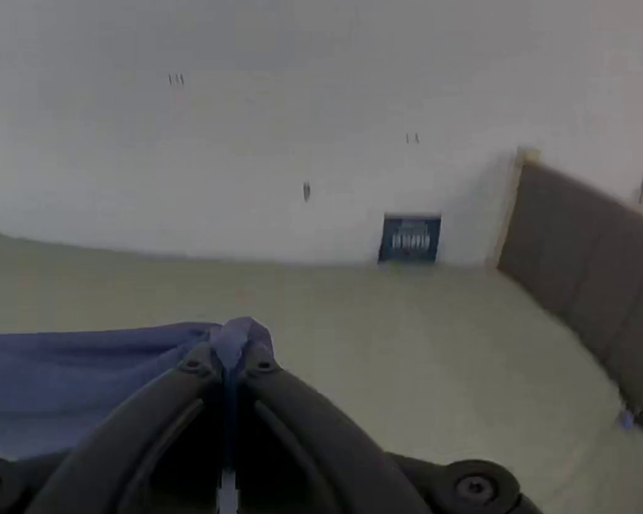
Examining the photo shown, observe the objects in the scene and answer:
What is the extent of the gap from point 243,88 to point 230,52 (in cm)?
9.5

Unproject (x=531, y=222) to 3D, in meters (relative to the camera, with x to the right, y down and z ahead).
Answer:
(0.558, -0.063, 0.840)

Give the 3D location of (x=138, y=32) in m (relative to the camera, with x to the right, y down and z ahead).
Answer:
(-0.426, -0.541, 0.647)

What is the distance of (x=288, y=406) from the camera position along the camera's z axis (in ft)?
0.266

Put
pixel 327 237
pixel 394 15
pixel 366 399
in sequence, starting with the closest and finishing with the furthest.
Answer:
1. pixel 366 399
2. pixel 394 15
3. pixel 327 237

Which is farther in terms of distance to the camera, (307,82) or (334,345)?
(307,82)

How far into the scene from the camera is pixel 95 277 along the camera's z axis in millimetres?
699

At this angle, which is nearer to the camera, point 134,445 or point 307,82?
point 134,445

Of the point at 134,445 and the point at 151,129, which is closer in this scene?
the point at 134,445

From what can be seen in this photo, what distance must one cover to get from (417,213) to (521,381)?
558 mm

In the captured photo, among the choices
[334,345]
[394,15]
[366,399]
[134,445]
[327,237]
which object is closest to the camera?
[134,445]

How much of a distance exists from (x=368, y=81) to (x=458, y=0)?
35.1 cm

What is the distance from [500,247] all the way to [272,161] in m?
0.714

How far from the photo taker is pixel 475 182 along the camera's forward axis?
96.1cm

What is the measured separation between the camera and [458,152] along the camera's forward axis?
2.994 ft

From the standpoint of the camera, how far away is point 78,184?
2.617 feet

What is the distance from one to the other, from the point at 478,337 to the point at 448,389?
160 millimetres

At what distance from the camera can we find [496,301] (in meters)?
0.760

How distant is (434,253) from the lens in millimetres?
1034

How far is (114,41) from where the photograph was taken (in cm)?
64.5

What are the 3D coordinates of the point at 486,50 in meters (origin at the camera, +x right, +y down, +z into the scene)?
(0.482, -0.519, 0.794)

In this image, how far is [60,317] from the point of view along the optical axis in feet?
1.809

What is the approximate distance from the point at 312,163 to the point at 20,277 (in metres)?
0.790
